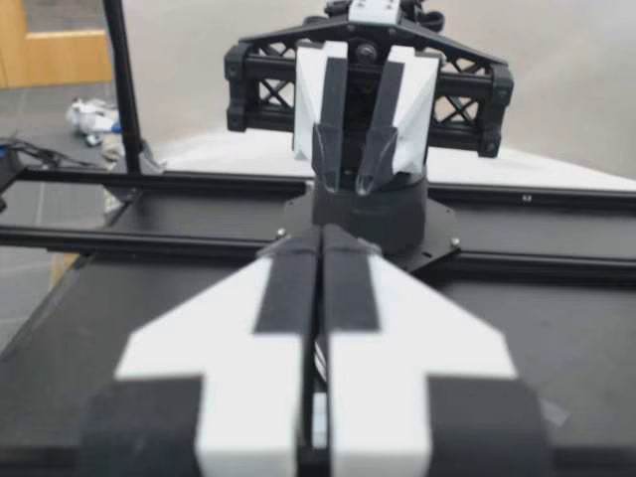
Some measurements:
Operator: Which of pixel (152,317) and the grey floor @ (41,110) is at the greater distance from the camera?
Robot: The more distant is the grey floor @ (41,110).
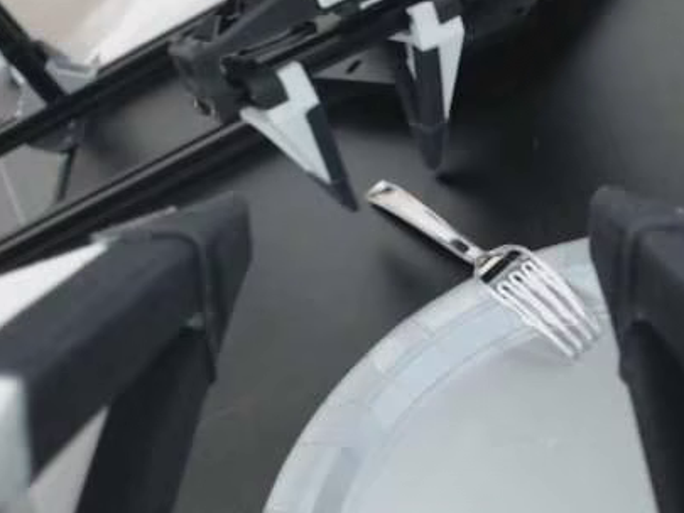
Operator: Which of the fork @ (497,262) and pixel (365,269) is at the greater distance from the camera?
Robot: The more distant is pixel (365,269).
